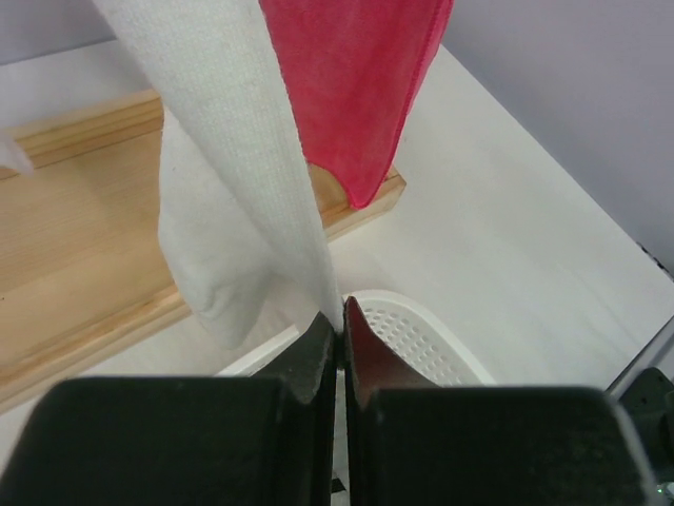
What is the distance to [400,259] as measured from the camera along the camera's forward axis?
1.572 ft

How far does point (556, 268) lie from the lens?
1.715 ft

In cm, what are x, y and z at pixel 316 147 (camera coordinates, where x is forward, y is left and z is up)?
(44.7, 2.9, 11.7)

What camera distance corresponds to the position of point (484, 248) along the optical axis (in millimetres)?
512

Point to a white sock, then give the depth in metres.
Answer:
[232, 158], 0.079 metres

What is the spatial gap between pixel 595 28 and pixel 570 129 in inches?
5.48

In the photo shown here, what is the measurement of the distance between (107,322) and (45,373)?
0.058m

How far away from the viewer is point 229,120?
0.075 metres

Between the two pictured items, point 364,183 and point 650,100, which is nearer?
point 364,183

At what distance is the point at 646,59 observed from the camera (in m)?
0.523

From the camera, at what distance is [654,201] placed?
23.27 inches

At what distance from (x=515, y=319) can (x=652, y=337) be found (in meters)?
0.191

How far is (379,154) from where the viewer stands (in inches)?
15.15

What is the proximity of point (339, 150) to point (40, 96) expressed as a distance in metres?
0.357

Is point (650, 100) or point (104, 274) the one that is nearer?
point (104, 274)

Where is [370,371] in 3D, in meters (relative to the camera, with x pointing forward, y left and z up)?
(0.086, -0.006, -0.024)

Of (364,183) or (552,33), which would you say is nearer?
(364,183)

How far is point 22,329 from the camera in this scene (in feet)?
1.179
